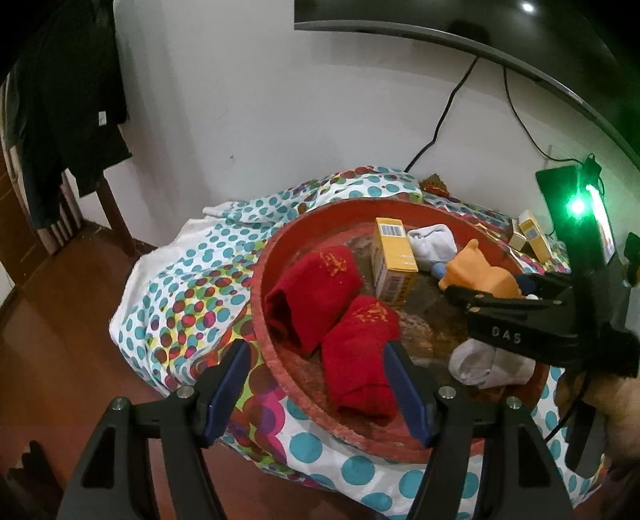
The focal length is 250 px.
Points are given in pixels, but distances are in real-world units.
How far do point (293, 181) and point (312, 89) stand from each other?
0.240m

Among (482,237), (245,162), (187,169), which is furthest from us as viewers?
(187,169)

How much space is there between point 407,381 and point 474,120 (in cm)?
49.0

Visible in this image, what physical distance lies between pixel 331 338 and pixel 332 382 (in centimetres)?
4.0

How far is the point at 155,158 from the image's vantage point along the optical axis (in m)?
0.683

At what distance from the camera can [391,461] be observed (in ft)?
0.456

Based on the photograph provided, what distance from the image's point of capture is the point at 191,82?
17.65 inches

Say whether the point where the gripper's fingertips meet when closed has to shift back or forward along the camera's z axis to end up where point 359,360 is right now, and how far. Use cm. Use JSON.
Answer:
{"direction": "forward", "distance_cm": 2.7}

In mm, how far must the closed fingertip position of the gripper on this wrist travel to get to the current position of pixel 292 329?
70

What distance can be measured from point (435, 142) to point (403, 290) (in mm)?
354

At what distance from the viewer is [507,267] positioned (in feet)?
0.840

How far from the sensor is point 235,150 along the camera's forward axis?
0.574 meters

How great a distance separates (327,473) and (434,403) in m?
0.128

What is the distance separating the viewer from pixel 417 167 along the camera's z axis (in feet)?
1.462

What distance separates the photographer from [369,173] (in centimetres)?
42.9

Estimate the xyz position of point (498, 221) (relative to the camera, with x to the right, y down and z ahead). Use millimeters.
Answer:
(374, -111, 393)

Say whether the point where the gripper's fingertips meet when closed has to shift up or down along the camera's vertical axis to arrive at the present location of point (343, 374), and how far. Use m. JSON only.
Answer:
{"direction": "down", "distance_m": 0.032}

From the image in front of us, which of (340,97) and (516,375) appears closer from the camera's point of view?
(516,375)

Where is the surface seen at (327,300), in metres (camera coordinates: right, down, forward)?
(0.010, 0.022, 0.209)

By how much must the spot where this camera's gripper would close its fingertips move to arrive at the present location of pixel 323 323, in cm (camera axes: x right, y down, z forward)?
(0.6, 0.5, 7.2)

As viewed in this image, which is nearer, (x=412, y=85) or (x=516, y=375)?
(x=516, y=375)

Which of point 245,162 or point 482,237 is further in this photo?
point 245,162

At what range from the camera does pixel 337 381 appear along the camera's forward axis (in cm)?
15.7

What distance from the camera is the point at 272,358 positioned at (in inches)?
6.42

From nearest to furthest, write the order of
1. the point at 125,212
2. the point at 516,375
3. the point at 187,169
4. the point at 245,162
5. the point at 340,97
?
the point at 516,375 < the point at 340,97 < the point at 245,162 < the point at 187,169 < the point at 125,212

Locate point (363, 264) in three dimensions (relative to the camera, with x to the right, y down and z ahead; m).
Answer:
(0.056, -0.013, 0.289)

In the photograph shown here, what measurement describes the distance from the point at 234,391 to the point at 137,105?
0.990 m
